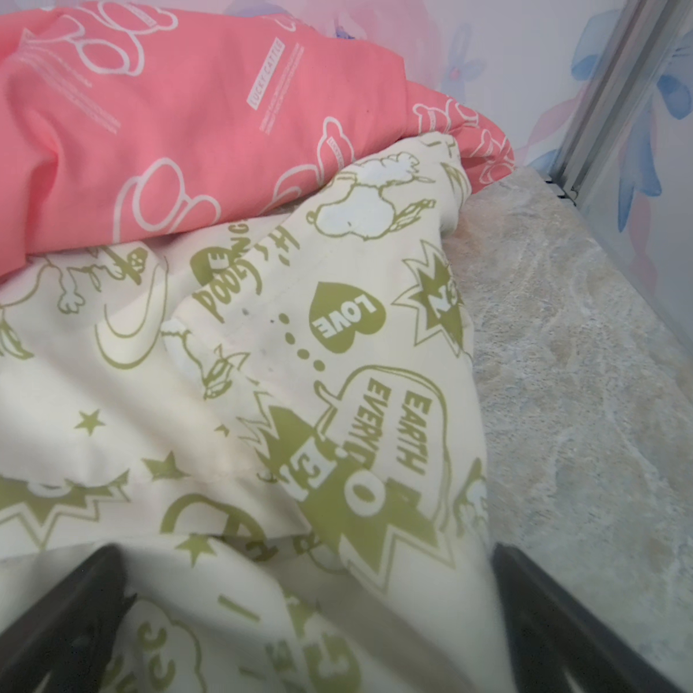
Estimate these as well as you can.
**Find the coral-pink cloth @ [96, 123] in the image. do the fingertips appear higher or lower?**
lower

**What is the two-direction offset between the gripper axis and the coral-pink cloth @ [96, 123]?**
left by 6.8 centimetres; up by 9.1 centimetres

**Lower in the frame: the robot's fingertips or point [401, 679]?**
point [401, 679]

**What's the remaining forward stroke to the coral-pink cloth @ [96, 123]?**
8.3 centimetres

